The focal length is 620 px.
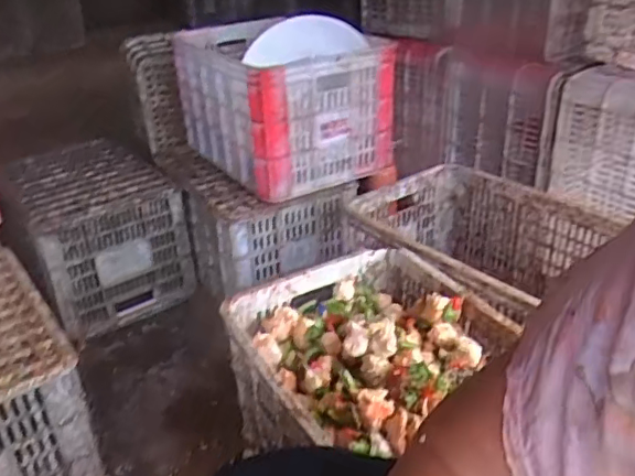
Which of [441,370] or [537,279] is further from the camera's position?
[537,279]

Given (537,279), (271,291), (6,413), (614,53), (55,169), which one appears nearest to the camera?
(6,413)

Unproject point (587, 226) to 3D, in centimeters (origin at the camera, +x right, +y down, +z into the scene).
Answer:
(53.1, -2.3, 123.2)

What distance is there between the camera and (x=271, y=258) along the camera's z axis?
4.477 feet

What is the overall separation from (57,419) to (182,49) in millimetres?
934

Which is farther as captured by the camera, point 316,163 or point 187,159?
point 187,159

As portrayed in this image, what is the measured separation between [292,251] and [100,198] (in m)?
0.453

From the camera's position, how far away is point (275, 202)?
4.353ft

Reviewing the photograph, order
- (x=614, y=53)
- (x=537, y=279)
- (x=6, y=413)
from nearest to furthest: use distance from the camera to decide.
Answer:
1. (x=6, y=413)
2. (x=614, y=53)
3. (x=537, y=279)

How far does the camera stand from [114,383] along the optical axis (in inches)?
50.91

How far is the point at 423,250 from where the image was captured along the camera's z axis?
113.3 cm

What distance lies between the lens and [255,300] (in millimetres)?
1027

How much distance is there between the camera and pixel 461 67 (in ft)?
5.015

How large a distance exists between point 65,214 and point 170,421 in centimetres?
52.1

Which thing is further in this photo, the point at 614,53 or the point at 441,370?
the point at 614,53

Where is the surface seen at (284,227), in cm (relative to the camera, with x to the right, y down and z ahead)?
(-7.1, -2.3, 134.9)

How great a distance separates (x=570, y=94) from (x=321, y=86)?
0.524m

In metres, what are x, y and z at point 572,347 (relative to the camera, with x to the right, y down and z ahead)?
(0.095, 0.041, 0.233)

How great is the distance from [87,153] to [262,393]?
3.083 ft

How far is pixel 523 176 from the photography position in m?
1.443

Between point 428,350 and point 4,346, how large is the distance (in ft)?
2.109

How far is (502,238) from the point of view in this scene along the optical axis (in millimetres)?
1439

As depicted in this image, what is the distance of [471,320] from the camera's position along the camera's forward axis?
94.8 cm
